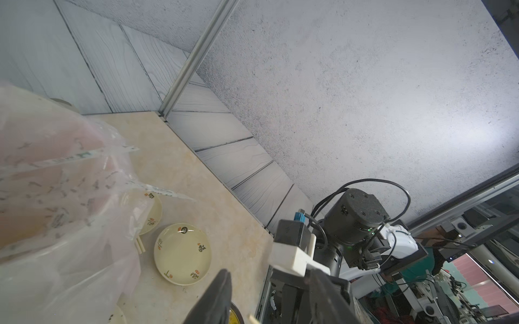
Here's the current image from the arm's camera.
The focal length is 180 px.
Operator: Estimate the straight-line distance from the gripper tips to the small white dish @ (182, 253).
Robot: Around 44.6 centimetres
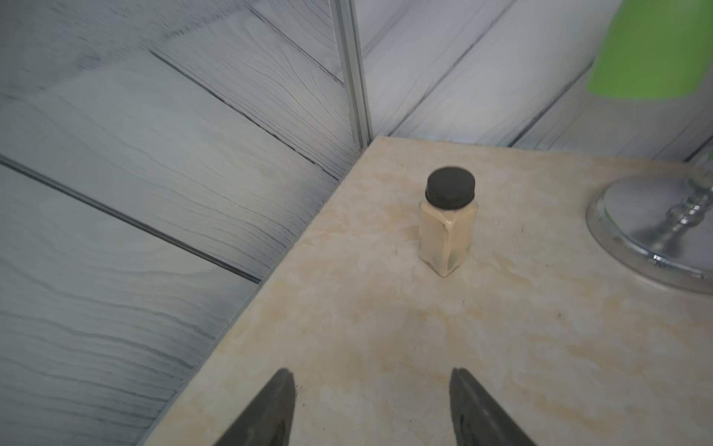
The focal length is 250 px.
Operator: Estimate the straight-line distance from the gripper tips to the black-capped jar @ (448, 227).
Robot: Around 14.8 centimetres
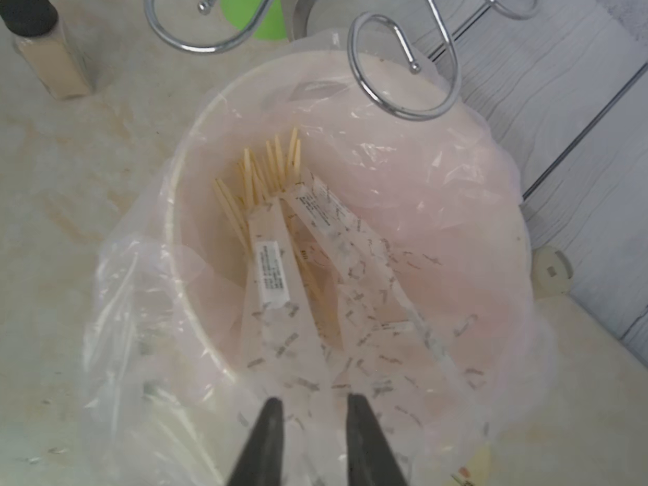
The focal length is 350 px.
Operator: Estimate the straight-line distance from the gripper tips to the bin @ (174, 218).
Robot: Around 10.2 centimetres
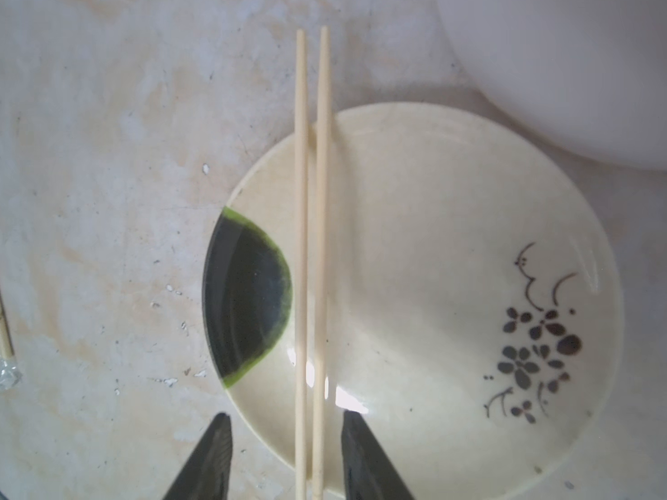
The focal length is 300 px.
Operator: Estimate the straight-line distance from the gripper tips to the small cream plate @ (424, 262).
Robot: Around 7.4 centimetres
